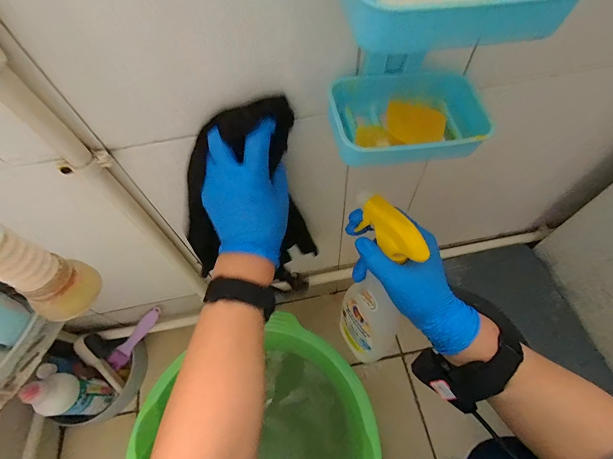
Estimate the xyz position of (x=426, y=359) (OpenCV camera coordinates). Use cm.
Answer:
(13.0, 14.0, 34.0)

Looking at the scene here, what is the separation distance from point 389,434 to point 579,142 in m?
0.641

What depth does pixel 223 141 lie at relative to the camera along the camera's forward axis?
274 mm

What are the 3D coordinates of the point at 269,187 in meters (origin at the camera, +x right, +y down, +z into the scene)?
(-0.037, -0.041, 0.305)

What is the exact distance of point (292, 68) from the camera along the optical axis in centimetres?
28.7

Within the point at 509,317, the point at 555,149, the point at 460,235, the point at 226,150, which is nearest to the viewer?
the point at 226,150

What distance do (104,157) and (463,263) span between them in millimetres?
637

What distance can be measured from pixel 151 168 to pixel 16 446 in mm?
606

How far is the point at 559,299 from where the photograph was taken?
1.950 feet

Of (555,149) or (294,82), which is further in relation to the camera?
(555,149)

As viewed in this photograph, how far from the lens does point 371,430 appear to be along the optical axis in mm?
469

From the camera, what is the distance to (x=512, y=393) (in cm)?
29.2

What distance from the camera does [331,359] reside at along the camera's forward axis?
0.516 meters

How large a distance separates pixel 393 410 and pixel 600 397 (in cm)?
45.8

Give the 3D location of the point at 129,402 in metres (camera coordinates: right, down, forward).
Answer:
(-0.386, 0.378, 0.685)

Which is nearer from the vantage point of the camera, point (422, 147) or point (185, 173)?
point (422, 147)

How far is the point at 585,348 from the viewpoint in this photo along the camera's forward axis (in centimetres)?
55.9

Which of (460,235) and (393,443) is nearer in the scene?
(393,443)

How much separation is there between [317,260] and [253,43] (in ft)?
1.352

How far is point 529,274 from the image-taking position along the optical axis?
24.28 inches

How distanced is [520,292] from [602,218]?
18.4cm

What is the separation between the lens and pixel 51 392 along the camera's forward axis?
0.533 meters

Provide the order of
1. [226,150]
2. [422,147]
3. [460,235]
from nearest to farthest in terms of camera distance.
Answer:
[422,147], [226,150], [460,235]
